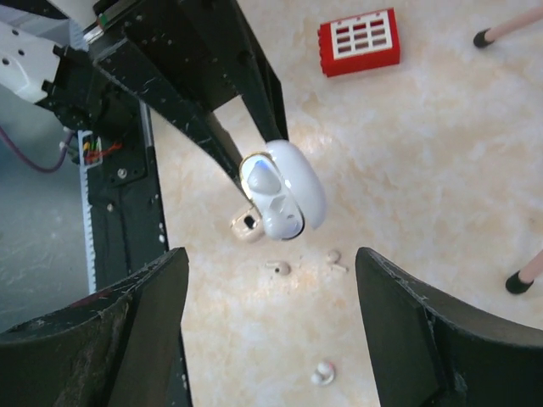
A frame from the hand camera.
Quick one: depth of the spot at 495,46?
~44.7 centimeters
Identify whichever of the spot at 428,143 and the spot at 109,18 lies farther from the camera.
The spot at 428,143
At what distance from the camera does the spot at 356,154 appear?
~46.6 centimeters
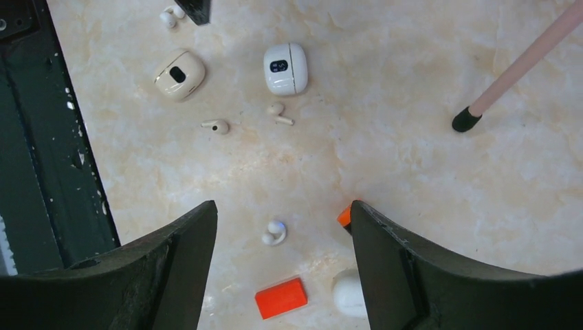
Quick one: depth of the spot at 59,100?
~34.1 centimeters
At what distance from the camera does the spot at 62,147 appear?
~33.8 centimeters
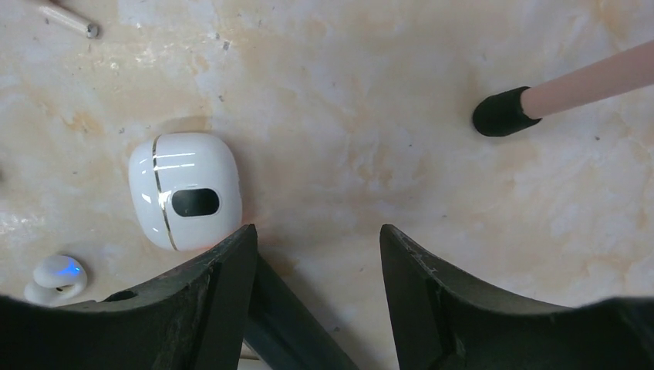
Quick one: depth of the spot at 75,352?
~4.4 centimeters
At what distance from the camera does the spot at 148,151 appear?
~13.5 centimeters
